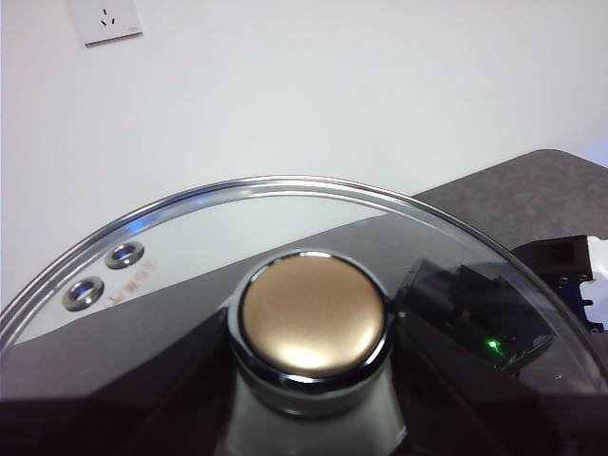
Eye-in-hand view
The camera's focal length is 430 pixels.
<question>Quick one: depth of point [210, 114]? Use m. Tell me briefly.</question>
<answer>The distance between the lens and point [210, 114] is 0.755 m.</answer>
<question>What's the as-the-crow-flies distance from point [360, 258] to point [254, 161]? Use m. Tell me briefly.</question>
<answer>distance from point [360, 258] to point [254, 161] is roughly 0.675 m</answer>
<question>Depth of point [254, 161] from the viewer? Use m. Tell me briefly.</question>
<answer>From the lens, point [254, 161] is about 0.837 m away.</answer>
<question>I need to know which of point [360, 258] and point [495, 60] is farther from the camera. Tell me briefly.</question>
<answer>Of point [360, 258] and point [495, 60], the more distant from the viewpoint is point [495, 60].</answer>
